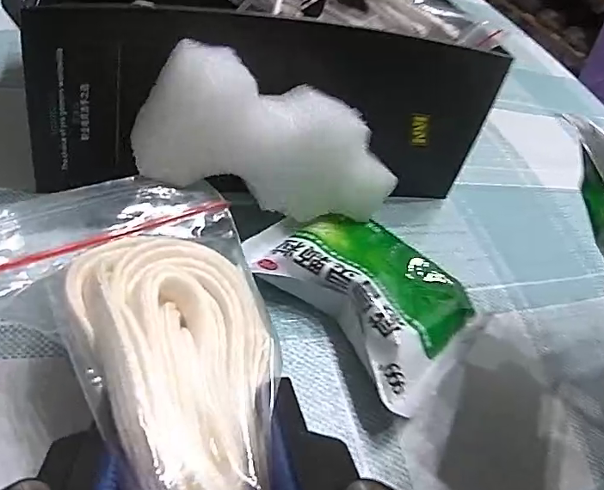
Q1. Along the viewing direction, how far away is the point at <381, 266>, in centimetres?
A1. The depth is 17.1 cm.

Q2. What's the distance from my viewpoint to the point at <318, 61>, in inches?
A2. The point at <318, 61> sits about 6.6 in away.

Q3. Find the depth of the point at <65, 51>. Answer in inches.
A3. 5.5 in or so.

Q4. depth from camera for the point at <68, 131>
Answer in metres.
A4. It's roughly 0.161 m from the lens.

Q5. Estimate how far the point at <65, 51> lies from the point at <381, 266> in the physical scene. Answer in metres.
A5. The distance is about 0.120 m.

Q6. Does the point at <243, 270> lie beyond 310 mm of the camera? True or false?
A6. false

